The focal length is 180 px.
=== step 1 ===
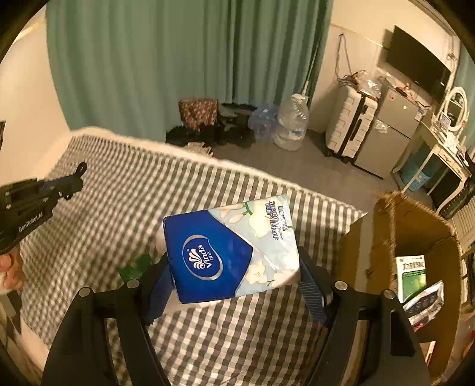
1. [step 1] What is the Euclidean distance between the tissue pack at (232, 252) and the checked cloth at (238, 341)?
20.2 cm
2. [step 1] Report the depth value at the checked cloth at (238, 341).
19.6 cm
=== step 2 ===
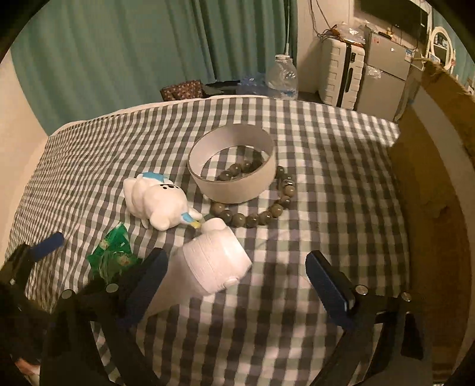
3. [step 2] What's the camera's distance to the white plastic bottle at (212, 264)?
11.1 cm
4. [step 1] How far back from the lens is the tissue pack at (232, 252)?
8.7 cm
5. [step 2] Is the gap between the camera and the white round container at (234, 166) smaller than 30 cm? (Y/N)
Y
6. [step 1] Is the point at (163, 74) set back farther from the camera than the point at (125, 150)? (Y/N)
Y
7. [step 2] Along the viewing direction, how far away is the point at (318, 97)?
140.4 cm
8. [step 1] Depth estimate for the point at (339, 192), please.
118.1 cm
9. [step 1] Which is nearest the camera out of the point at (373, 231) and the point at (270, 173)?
the point at (373, 231)
